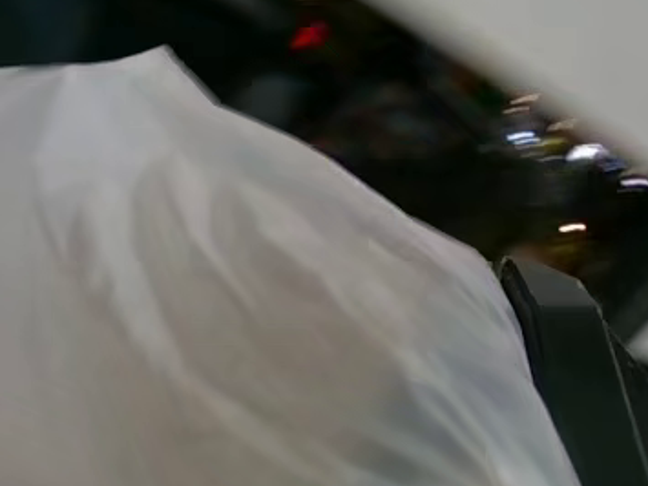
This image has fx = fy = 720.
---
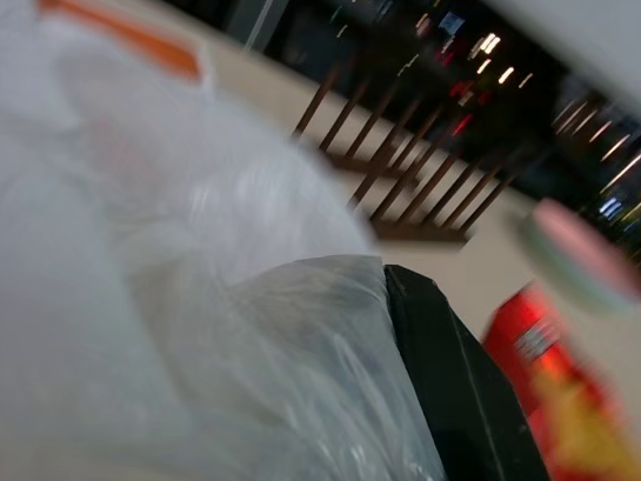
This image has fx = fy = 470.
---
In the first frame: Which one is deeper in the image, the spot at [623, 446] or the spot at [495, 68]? The spot at [495, 68]
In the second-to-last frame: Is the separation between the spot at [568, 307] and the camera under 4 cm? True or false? False
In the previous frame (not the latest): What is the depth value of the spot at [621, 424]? 7.5 cm
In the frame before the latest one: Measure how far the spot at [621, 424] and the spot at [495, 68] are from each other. 91.8 cm
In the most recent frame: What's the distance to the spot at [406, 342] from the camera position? 6.5 cm
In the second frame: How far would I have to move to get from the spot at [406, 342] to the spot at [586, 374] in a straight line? 20.7 cm
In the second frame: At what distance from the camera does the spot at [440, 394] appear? 6.0 cm
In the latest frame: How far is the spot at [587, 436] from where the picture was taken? 20.3 cm
